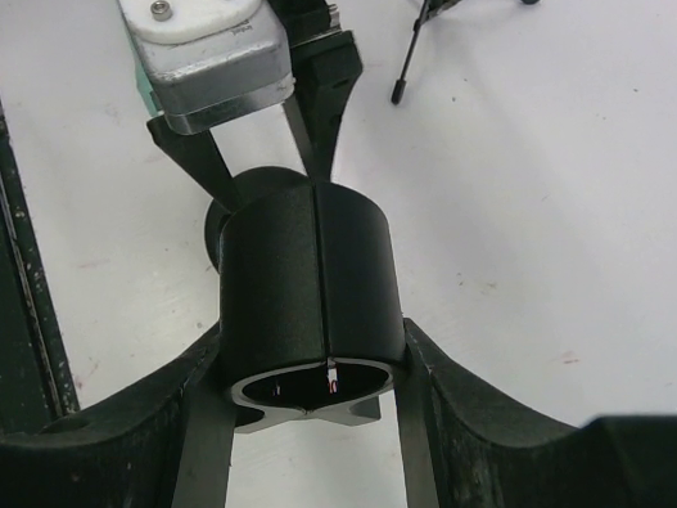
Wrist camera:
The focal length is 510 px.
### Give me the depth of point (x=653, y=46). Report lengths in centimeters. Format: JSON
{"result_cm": 47.5}

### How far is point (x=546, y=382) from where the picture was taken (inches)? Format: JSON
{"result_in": 15.6}

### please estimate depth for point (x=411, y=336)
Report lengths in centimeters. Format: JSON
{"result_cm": 12.6}

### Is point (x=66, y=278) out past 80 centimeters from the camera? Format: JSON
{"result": false}

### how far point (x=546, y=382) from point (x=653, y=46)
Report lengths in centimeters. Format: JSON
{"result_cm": 33.5}

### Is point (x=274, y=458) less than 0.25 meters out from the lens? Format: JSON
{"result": false}

